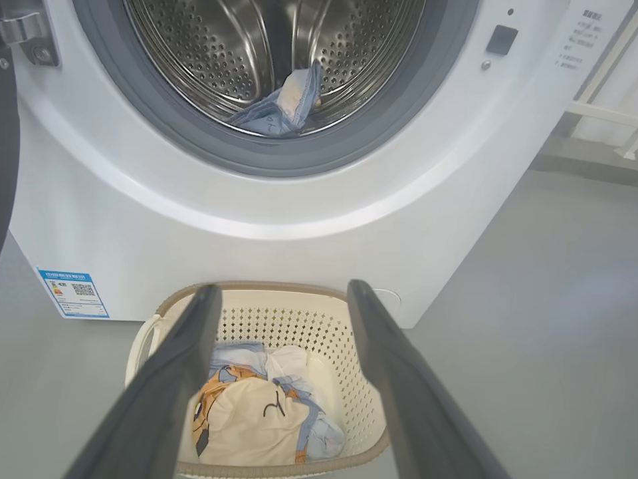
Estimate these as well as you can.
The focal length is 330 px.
Operator: Out of the spot at pixel (42,78) and the blue label sticker seen at (73,293), which is closer in?
Robot: the spot at pixel (42,78)
Operator: Distance of the spot at pixel (519,375) from the lens? Report lengths in cm.
Robot: 58.9 cm
Operator: Can you estimate how far the spot at pixel (519,375) is from the blue label sticker seen at (73,293)? Report lengths in cm.
Robot: 72.4 cm
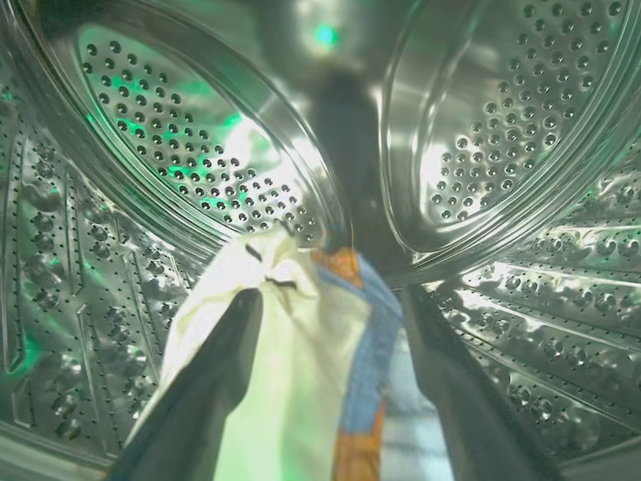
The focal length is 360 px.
Operator: Out of the washing machine seen at (607,233) and the spot at pixel (238,200), which is closer in?
Robot: the washing machine seen at (607,233)
Operator: Distance of the spot at pixel (547,349) from the lens? Report lengths in cm.
Robot: 25.9 cm
Operator: Can you estimate how far the spot at pixel (238,200) is from the spot at pixel (335,163)? Report lengths in cm.
Robot: 11.6 cm
